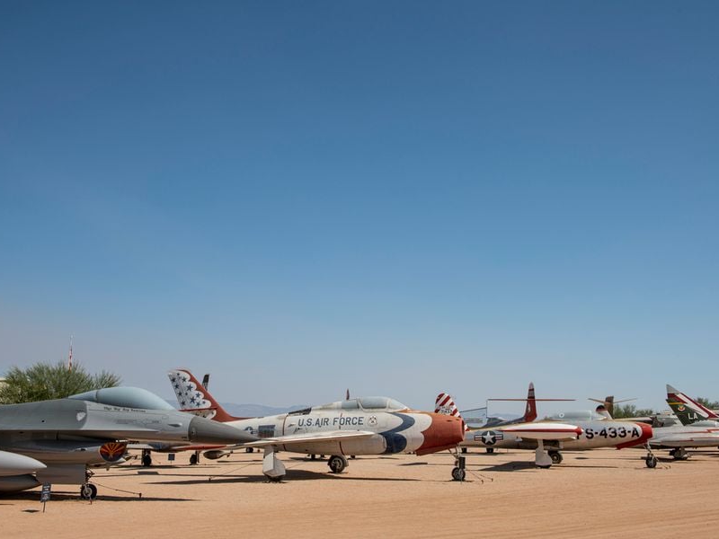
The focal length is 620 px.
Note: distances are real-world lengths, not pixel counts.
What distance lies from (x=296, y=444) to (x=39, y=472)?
7.96 meters

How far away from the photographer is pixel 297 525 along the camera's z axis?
950cm

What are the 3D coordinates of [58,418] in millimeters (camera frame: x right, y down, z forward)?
(-6374, 3158, 12969)

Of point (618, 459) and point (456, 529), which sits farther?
point (618, 459)

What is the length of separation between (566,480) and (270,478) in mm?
8338

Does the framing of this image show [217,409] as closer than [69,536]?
No

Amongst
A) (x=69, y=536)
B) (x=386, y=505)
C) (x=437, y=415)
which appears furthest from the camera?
(x=437, y=415)

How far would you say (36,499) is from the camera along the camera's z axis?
12.7 metres

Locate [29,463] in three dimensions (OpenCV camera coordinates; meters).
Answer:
(-6.24, 3.68, 11.55)

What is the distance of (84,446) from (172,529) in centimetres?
458

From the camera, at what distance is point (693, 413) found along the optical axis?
36351 millimetres

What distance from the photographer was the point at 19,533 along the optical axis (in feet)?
28.5

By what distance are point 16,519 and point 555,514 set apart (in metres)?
9.01

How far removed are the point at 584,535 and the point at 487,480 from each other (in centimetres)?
930

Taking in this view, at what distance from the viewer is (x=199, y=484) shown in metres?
16.3

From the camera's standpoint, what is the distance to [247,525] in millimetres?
9482

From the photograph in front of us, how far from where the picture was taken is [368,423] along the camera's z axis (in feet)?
62.1

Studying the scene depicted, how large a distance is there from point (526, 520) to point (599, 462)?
60.6 ft

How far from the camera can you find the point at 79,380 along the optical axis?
35170 mm

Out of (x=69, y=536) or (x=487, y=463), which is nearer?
(x=69, y=536)

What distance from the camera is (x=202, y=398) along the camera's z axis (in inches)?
993

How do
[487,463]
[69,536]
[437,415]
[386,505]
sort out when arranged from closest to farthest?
[69,536]
[386,505]
[437,415]
[487,463]

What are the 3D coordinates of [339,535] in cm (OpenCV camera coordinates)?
(-28, 374, 863)
